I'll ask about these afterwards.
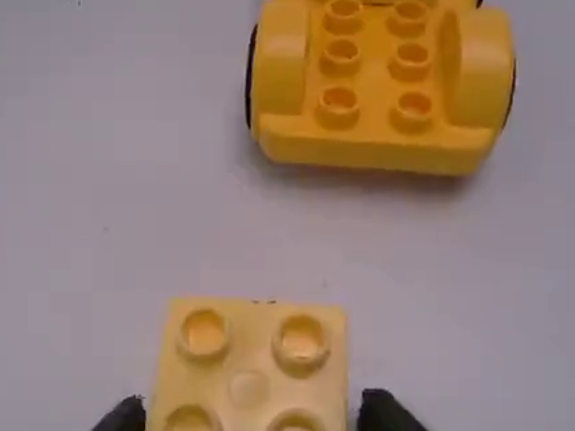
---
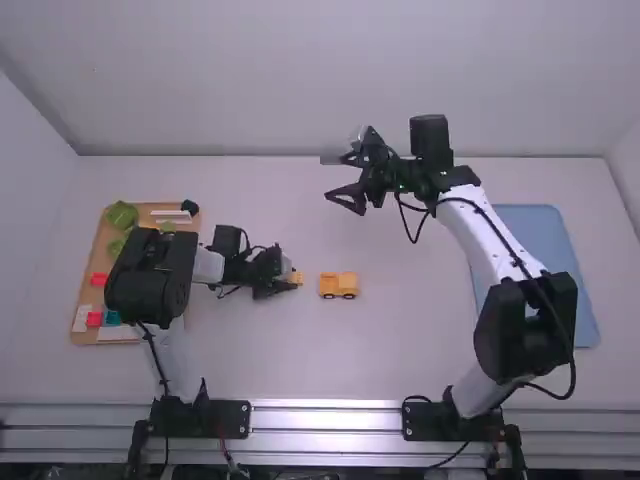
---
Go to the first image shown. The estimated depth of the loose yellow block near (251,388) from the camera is 80mm.
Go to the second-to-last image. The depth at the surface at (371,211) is 129mm.
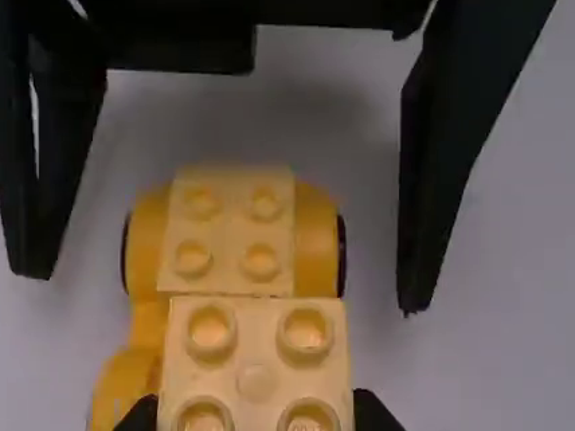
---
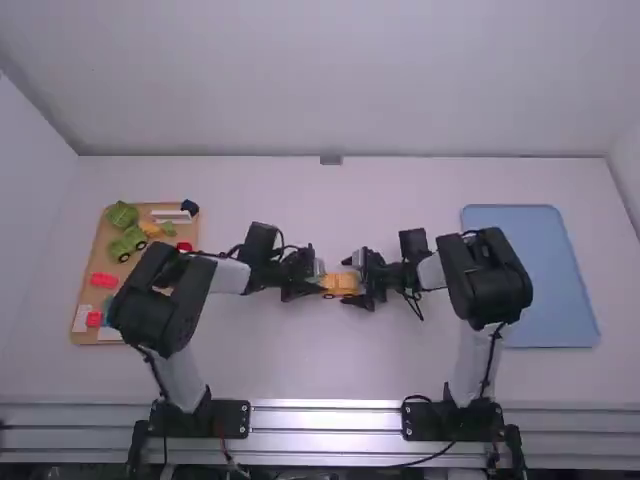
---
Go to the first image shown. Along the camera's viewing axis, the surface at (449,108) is 116mm out.
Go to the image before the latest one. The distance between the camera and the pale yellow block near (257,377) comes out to 85mm.
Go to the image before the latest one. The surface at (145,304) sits 119mm from the camera.
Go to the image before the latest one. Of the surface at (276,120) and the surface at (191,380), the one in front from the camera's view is the surface at (191,380).
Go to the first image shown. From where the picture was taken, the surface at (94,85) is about 151mm away.
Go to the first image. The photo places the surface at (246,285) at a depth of 117mm.
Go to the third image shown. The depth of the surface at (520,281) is 171mm.
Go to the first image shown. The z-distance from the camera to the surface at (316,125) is 116mm.
